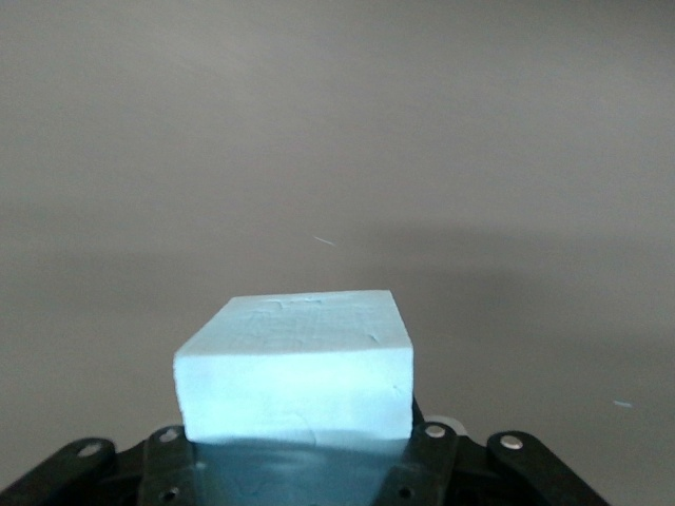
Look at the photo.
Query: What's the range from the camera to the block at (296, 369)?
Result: About 10.5 cm.
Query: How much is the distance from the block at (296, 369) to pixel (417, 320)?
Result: About 36.7 cm.
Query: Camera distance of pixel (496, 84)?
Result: About 38.4 cm.
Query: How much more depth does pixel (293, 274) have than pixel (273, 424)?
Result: About 33.5 cm.
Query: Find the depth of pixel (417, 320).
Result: About 45.6 cm.
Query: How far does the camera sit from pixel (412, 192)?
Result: About 41.5 cm.
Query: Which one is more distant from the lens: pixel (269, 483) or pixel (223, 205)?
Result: Pixel (223, 205).
